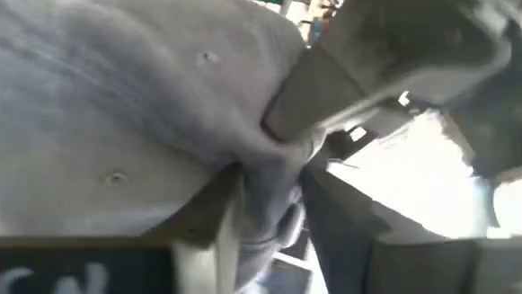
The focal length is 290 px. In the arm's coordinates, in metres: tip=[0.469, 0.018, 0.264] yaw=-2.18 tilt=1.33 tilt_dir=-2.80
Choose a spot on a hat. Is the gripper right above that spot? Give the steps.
Hat: pixel (271, 194)
Spot straight below the gripper: (271, 182)
Gap right in the image ~ -0.003 m
Gap up in the image ~ -0.005 m
Image right, in the arm's axes = (cos(yaw), sin(yaw)) = (cos(-2.18), sin(-2.18)) = (-0.572, -0.820)
Image up, in the arm's axes = (-sin(yaw), cos(yaw)) = (0.820, -0.572)
Move = gap right * image right + gap up * image up = -0.003 * (-0.572, -0.820) + (-0.005) * (0.820, -0.572) = (-0.002, 0.005) m
Target = tip + move = (0.469, 0.018) + (-0.002, 0.005) = (0.467, 0.023) m
Distance to move = sqrt((-0.002)**2 + 0.005**2) = 0.005 m
Lined up (within 0.02 m)? 0.005 < 0.02, so yes
